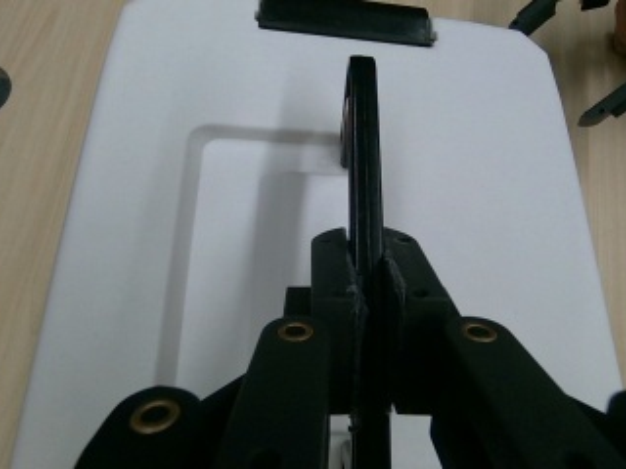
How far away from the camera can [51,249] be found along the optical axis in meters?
0.282

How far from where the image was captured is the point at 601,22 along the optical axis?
1.214ft

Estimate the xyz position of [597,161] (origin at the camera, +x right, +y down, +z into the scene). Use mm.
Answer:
(224, -58, 327)

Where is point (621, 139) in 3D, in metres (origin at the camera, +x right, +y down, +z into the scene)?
(0.248, -0.076, 0.333)

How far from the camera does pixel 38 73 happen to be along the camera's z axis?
1.052 feet

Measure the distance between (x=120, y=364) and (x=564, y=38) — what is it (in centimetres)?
42.1

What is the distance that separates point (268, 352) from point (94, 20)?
37.0 centimetres

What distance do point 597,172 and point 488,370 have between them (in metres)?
0.334

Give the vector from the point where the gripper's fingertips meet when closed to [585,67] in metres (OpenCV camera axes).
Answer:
(0.220, -0.149, 0.241)

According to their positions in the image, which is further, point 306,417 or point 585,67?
point 585,67

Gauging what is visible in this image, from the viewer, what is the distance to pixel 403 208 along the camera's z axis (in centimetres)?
15.3

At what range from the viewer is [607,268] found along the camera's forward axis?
301mm

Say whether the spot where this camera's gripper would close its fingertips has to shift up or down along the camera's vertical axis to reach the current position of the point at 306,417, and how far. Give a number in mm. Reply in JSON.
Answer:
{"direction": "down", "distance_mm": 17}

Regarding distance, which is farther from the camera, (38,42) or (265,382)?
(38,42)

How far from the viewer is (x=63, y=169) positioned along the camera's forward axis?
0.299 metres

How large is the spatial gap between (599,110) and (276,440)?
31.8 cm

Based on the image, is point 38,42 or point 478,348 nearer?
point 478,348

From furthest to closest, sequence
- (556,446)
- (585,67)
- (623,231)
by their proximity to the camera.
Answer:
1. (585,67)
2. (623,231)
3. (556,446)

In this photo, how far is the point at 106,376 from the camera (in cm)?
10.9

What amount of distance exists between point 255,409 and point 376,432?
3.9 centimetres

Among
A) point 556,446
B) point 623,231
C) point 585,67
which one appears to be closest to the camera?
point 556,446

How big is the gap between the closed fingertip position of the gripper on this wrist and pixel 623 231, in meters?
0.295

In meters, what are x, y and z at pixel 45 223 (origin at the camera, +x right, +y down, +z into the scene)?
(-0.180, -0.007, 0.287)

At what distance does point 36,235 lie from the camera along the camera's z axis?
28.4 centimetres

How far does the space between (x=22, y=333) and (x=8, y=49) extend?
0.218 m

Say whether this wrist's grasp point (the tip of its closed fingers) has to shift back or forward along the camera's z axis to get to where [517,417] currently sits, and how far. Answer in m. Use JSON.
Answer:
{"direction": "back", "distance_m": 0.059}

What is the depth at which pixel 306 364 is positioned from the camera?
0.210 feet
